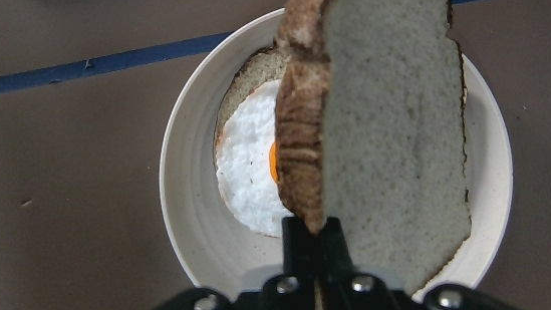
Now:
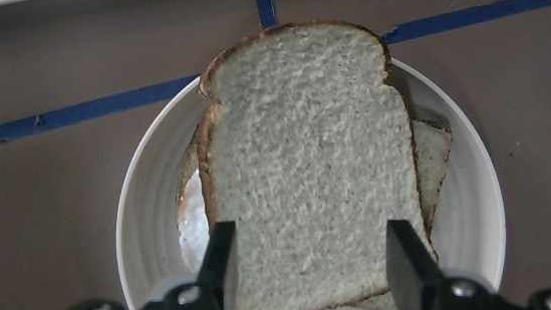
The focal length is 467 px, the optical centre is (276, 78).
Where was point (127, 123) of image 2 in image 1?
[170, 72]
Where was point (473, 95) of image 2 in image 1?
[485, 62]
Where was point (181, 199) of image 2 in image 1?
[219, 138]
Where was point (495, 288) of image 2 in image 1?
[501, 232]
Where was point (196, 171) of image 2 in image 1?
[234, 113]
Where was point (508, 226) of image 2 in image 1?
[513, 183]
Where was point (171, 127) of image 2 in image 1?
[212, 73]
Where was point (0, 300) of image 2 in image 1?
[43, 229]
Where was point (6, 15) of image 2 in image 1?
out of view
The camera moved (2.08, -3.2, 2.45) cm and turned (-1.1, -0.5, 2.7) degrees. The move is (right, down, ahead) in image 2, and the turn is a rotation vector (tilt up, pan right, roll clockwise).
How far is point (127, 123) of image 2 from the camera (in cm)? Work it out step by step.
In image 1: (170, 72)
Lens distortion: small
Corrected for the turn = (170, 72) rotated by (1.1, 0.5, -2.7) degrees = (174, 68)
Parallax in y = 68 - 123 = -55 px
Pixels from centre = 68 - 78 = -10 px
Depth = (focal length · move down - pixels from centre · move ahead) / parallax = (467 · (-3.2) - (-10) · 2.45) / (-55) = (-1494.4 - (-24.5)) / (-55) = -1469.9 / (-55) = 26.7 cm
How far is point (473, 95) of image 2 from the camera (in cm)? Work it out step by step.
In image 1: (485, 62)
Lens distortion: small
Corrected for the turn = (485, 62) rotated by (1.1, 0.5, -2.7) degrees = (489, 43)
Parallax in y = 43 - 95 = -52 px
Pixels from centre = 43 - 78 = -35 px
Depth = (focal length · move down - pixels from centre · move ahead) / parallax = (467 · (-3.2) - (-35) · 2.45) / (-52) = (-1494.4 - (-85.75)) / (-52) = -1408.65 / (-52) = 27.1 cm
